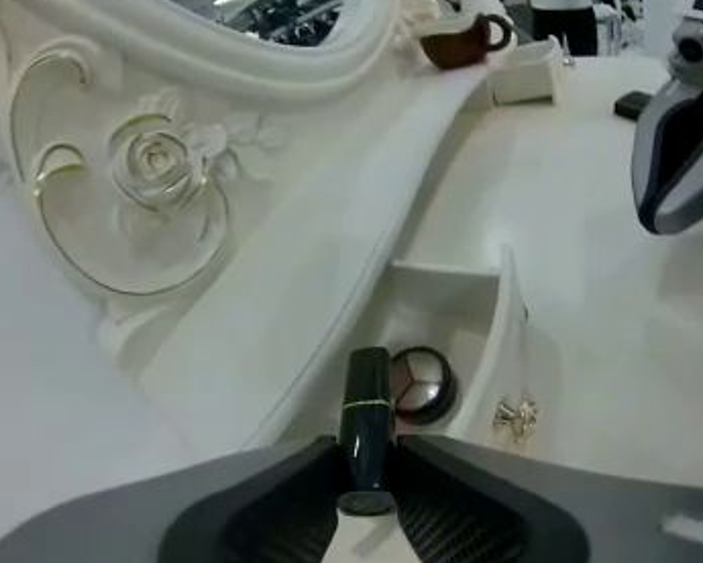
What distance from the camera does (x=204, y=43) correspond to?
7.19 inches

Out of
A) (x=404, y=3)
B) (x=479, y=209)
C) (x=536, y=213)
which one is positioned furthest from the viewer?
(x=404, y=3)

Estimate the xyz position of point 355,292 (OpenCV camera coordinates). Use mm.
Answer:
(2, 6, 170)

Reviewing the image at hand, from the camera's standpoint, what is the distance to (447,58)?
1.193ft

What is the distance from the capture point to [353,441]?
0.107 metres

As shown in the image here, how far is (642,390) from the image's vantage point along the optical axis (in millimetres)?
142

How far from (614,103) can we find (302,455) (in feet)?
1.743

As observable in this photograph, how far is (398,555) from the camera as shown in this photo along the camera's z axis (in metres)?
0.145

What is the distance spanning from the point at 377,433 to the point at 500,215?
0.858 ft

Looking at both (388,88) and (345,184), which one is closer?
(345,184)

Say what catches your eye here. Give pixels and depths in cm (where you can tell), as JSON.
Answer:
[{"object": "lipstick tube", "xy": [365, 421], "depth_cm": 11.2}, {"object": "drawer", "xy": [490, 306]}, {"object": "round compact", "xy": [420, 380], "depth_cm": 18.8}]

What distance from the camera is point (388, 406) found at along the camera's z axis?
0.117 metres

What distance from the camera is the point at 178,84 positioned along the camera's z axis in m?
0.186

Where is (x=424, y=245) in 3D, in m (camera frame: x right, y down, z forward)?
(0.074, -0.037, 0.306)

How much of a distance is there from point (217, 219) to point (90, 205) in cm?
9.3

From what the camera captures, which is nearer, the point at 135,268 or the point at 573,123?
the point at 135,268

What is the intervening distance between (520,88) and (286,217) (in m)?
0.429

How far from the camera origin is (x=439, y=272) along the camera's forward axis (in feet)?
0.628
